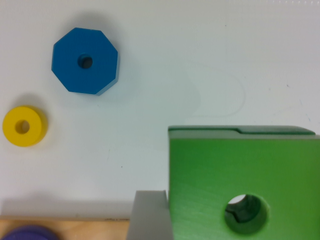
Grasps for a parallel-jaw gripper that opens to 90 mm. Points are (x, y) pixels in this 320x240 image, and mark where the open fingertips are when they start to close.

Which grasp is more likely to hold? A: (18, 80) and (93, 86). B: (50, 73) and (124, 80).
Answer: B

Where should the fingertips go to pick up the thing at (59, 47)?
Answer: [[64, 94], [113, 34]]

